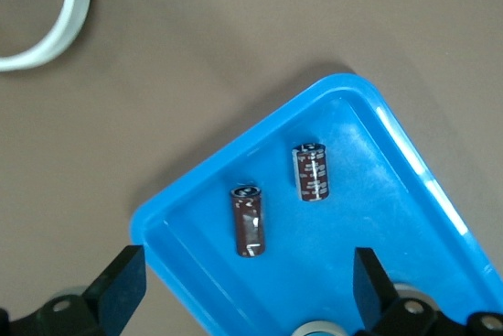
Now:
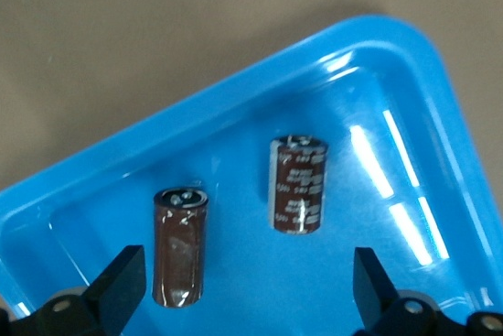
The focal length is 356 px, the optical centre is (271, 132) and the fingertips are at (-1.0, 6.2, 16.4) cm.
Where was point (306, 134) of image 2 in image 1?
[311, 142]
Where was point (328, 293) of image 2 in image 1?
[342, 237]
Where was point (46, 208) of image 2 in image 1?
[164, 213]
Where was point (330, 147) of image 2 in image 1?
[327, 147]
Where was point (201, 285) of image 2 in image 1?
[264, 241]
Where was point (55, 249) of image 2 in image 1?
[171, 237]
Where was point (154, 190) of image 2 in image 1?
[226, 191]
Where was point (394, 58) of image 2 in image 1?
[352, 93]
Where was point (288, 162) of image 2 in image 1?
[304, 160]
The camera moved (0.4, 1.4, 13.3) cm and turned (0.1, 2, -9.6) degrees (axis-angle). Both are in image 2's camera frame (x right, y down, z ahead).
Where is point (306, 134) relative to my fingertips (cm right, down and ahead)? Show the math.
Same point in image 1: (311, 142)
Lens distortion: small
Corrected for the turn = (311, 142) rotated by (-0.1, -2, 9.6) degrees = (296, 148)
Parallax in y = 148 - 134 = 14 px
Pixels from centre = 148 - 132 = 16 px
Depth = (focal length * move down - pixels from centre * move ahead) / parallax = (356 * 1.4 - 16 * 13.3) / 14 = (498.4 - 212.8) / 14 = 285.6 / 14 = 20.4 cm
Right of the camera = (x - centre x) * depth / focal length = (306 - 271) * 20.4 / 356 = 2.0 cm
Down from the camera = (y - centre y) * depth / focal length = (134 - 132) * 20.4 / 356 = 0.1 cm
From the fingertips = (right, down, depth) - fingertips = (2.0, 0.1, 20.4) - (-1.0, 6.2, 16.4) = (3.0, -6.1, 4.0) cm
Would the fingertips close on that exact spot? no
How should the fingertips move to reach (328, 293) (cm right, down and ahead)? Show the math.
Same point in image 1: (342, 237)
Lens distortion: small
Corrected for the turn = (342, 237) rotated by (-0.1, -2, 9.6) degrees = (311, 246)
Parallax in y = 246 - 293 = -47 px
Pixels from centre = 246 - 132 = 114 px
Depth = (focal length * move down - pixels from centre * move ahead) / parallax = (356 * 1.4 - 114 * 13.3) / (-47) = (498.4 - 1516.2) / (-47) = -1017.8 / (-47) = 21.7 cm
Right of the camera = (x - centre x) * depth / focal length = (328 - 271) * 21.7 / 356 = 3.5 cm
Down from the camera = (y - centre y) * depth / focal length = (293 - 132) * 21.7 / 356 = 9.8 cm
From the fingertips = (right, down, depth) - fingertips = (3.5, 9.8, 21.7) - (-1.0, 6.2, 16.4) = (4.5, 3.6, 5.3) cm
Would the fingertips close on that exact spot? no
